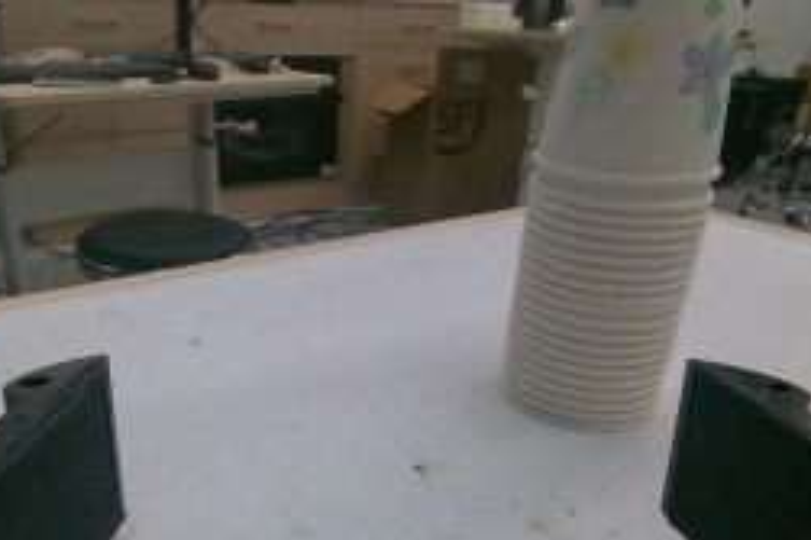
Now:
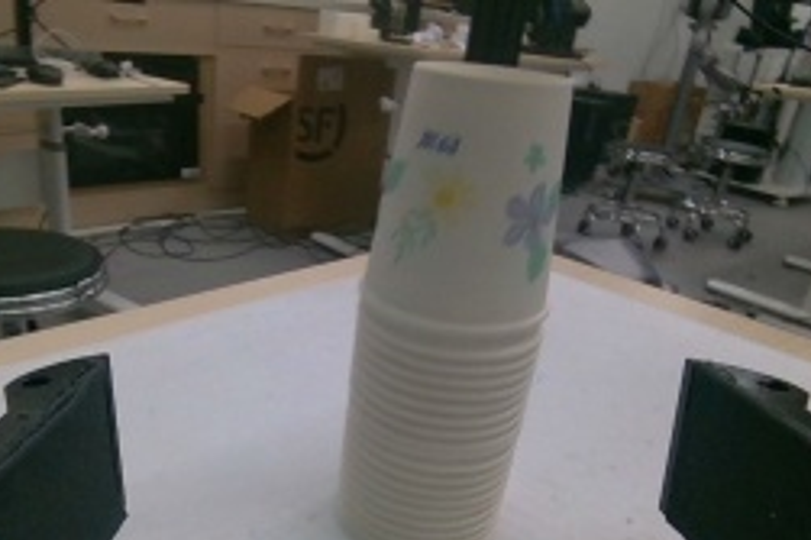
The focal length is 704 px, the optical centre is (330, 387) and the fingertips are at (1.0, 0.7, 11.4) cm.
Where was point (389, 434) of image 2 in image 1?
[558, 293]
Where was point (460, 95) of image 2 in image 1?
out of view
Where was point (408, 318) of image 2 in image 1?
[581, 174]
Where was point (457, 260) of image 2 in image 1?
[631, 117]
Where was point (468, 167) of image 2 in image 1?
[647, 19]
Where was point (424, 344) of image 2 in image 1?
[596, 197]
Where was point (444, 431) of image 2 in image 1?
[613, 286]
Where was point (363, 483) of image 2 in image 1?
[530, 346]
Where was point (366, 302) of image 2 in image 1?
[541, 165]
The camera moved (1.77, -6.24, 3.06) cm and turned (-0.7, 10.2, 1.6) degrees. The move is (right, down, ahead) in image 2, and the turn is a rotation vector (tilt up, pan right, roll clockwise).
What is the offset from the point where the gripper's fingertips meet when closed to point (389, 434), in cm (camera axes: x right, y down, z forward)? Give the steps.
In image 1: (558, 293)
Lens distortion: small
With the camera's turn undone = (558, 293) rotated by (0.7, -10.2, -1.6) degrees = (423, 284)
Shift in y = 284 − 434 = -150 px
Pixels from centre = 284 − 387 = -103 px
Depth = (focal length × move down − pixels from centre × move ahead) / shift = (704 × (-6.24) − (-103) × 3.06) / (-150) = (-4392.96 − (-315.18)) / (-150) = -4077.78 / (-150) = 27.2 cm
Right of the camera = (x − centre x) × depth / focal length = (389 − 330) × 27.2 / 704 = 2.3 cm
Down from the camera = (y − centre y) × depth / focal length = (434 − 387) × 27.2 / 704 = 1.8 cm
Offset = (right, down, depth) − fingertips = (2.3, 1.8, 27.2) − (1.0, 0.7, 11.4) = (1.3, 1.1, 15.8) cm
Between the fingers? no
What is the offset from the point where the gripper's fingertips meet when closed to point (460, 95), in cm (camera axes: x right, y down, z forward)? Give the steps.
In image 1: out of view, so can't triangulate
Depth by eye ≈ 21.6 cm
Right of the camera = (x − centre x) × depth / focal length = (460 − 330) × 21.6 / 704 = 4.0 cm
Down from the camera = (y − centre y) × depth / focal length = (95 − 387) × 21.6 / 704 = -9.0 cm
Offset = (right, down, depth) − fingertips = (4.0, -9.0, 21.6) − (1.0, 0.7, 11.4) = (3.0, -9.7, 10.2) cm
Between the fingers? no
